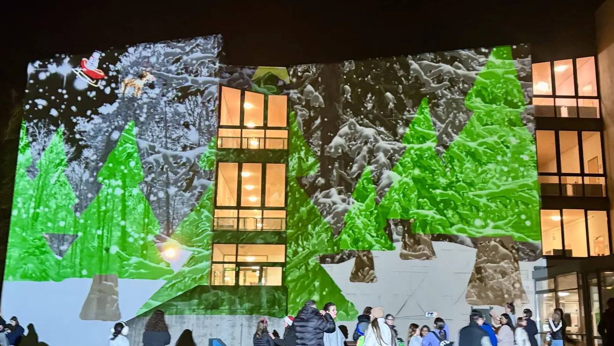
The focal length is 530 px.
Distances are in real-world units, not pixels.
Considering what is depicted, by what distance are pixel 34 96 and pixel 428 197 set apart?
10.7m

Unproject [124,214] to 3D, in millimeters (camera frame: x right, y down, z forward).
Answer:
(-4601, 1052, 13523)

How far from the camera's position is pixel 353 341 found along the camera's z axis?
12.0 m

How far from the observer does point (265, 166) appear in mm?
15270

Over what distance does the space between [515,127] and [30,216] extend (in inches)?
496

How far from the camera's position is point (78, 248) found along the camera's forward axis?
44.1 feet

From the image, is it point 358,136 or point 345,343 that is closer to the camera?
point 345,343

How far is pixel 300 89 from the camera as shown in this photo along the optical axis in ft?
46.9

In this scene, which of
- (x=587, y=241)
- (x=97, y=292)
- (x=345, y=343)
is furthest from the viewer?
(x=587, y=241)

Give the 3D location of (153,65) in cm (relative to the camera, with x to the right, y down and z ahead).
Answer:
(-411, -289, 1442)

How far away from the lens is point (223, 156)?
1469 cm

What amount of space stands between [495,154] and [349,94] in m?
4.01

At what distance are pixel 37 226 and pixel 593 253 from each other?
50.6 ft

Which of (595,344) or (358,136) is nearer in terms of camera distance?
(595,344)

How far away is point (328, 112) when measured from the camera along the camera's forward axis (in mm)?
13980

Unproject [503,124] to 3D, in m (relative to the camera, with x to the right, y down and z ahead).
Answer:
(4.99, -1.23, 13.59)

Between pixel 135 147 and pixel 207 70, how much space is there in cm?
277

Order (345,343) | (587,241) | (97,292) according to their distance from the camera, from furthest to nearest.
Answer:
(587,241) → (97,292) → (345,343)

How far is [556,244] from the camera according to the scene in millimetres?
15835

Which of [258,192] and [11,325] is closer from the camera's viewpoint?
[11,325]

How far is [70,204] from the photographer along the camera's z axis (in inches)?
540

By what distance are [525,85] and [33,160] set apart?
508 inches

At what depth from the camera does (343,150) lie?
13.7 metres
